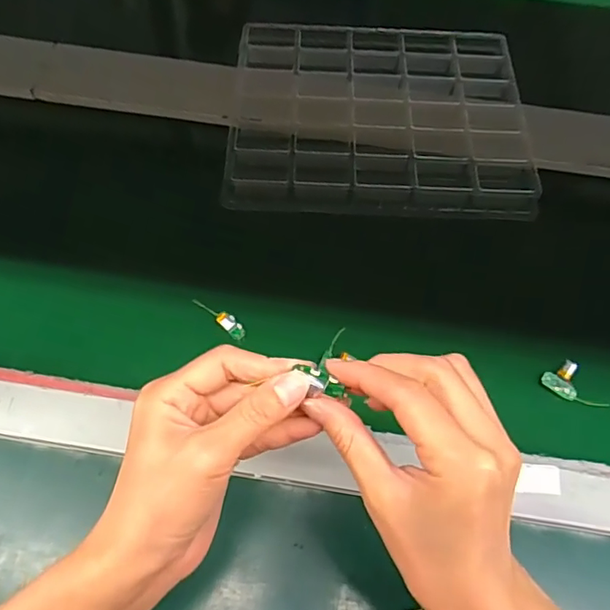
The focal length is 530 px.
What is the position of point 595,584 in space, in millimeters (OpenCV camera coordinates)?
(194, 187, 354)

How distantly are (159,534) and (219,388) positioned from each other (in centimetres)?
7.2

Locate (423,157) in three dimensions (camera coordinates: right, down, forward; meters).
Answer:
(0.113, -0.140, 0.504)

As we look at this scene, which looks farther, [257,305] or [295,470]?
[257,305]

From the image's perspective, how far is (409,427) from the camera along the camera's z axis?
229 millimetres

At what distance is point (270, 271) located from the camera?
2.407 feet

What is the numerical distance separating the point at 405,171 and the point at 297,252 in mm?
258

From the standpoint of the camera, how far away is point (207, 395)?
268 mm

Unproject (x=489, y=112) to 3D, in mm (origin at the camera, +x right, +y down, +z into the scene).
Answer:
(186, -194, 532)

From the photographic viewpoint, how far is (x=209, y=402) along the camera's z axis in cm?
26.9

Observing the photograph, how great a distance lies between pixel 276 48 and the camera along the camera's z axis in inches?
22.95

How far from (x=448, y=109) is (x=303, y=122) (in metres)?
0.15

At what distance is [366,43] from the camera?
57.9 centimetres

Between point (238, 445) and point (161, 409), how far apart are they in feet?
0.14

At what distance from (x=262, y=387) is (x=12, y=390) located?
245mm

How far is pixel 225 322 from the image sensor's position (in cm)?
44.2

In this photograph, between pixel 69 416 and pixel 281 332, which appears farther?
pixel 281 332

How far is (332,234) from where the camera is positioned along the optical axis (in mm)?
719

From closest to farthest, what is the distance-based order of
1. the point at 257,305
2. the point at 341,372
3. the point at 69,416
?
the point at 341,372
the point at 69,416
the point at 257,305

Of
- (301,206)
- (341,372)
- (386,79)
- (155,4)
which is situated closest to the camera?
(341,372)

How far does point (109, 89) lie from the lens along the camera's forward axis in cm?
59.9

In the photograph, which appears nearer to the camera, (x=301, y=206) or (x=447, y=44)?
(x=301, y=206)

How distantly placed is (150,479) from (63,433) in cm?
19.1
